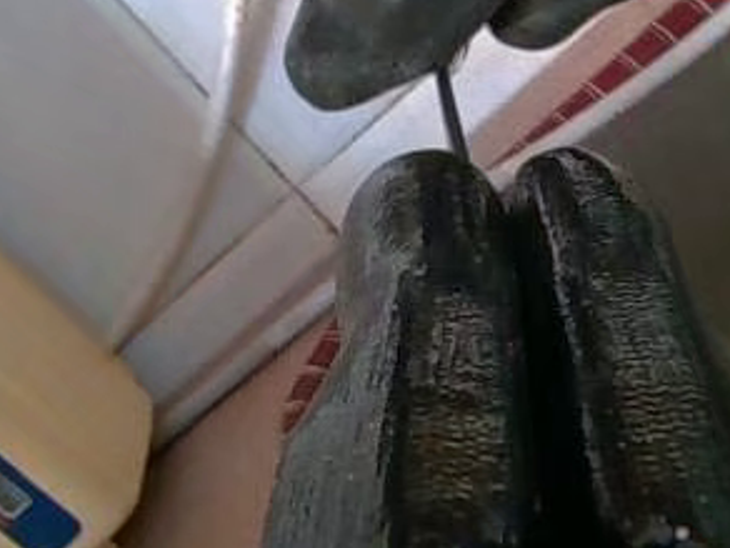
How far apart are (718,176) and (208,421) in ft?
0.780

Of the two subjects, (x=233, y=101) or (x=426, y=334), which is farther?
(x=233, y=101)

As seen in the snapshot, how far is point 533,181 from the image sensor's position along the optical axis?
0.090m

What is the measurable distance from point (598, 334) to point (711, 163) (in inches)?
14.39

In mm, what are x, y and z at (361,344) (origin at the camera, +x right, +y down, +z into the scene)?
(0, 5, 71)

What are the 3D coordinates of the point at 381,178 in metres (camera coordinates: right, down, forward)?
(0.002, -0.009, 0.094)

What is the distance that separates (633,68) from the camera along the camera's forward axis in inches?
16.00

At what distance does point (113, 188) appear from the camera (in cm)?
48.5

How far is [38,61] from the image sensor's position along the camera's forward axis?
468 mm

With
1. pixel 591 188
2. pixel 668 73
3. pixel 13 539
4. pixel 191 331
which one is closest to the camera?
pixel 591 188

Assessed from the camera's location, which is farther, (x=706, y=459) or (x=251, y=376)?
(x=251, y=376)

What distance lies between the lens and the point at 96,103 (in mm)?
475

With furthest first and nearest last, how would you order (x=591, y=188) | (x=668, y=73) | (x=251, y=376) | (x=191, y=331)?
(x=191, y=331) > (x=251, y=376) > (x=668, y=73) > (x=591, y=188)

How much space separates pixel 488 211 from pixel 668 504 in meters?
0.034

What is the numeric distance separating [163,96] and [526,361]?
1.404ft

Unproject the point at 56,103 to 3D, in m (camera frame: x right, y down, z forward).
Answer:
(-0.142, -0.079, 0.474)

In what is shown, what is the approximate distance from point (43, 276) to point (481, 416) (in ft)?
1.507

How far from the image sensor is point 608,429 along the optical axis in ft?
0.206

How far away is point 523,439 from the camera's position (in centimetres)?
6.3

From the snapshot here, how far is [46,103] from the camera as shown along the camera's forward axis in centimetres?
47.3

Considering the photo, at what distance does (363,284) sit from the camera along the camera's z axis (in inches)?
3.07

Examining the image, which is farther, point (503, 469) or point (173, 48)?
point (173, 48)

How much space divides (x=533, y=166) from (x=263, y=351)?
1.188 feet
